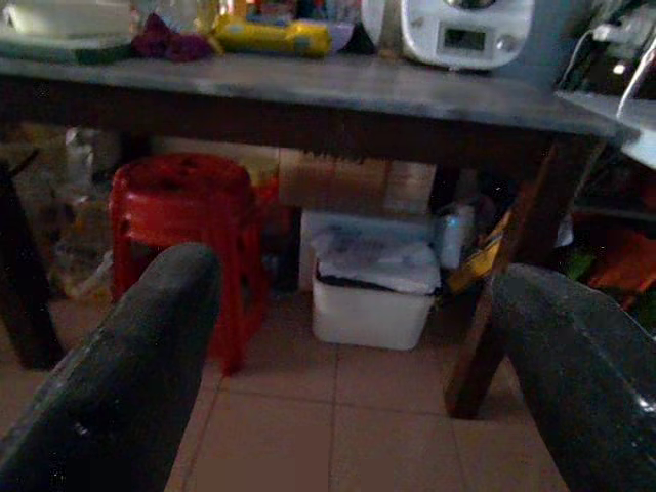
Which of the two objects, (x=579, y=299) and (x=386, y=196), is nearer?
(x=579, y=299)

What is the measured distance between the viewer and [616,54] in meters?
0.915

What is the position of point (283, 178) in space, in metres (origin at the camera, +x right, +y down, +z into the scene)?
(-0.129, -0.183, 1.152)

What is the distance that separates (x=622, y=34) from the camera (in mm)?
880

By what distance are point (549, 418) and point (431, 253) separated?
1.002 meters

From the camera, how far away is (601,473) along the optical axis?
0.064 m

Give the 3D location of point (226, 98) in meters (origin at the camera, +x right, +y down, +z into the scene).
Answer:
(-0.150, -0.210, 0.598)

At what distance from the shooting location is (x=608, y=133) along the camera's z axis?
0.580m

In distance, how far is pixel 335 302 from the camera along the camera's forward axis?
3.429 feet

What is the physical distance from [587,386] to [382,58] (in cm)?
96.6

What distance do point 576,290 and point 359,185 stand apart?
108.4 centimetres

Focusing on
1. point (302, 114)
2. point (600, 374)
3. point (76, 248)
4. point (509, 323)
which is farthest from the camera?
point (76, 248)

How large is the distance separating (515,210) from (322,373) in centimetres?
61.0

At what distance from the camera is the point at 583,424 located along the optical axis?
2.68 inches

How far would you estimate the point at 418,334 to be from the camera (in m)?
1.105

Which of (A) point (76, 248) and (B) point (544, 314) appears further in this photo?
(A) point (76, 248)

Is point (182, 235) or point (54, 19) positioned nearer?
point (54, 19)

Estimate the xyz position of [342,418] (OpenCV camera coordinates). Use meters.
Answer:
(0.029, 0.396, 0.948)

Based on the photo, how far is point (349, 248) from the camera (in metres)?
1.072

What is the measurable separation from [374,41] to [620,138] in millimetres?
669

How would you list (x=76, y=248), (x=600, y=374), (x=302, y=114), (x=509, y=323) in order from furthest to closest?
(x=76, y=248), (x=302, y=114), (x=509, y=323), (x=600, y=374)

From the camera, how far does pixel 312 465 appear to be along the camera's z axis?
856 mm

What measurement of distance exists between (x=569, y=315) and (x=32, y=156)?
1.420 metres
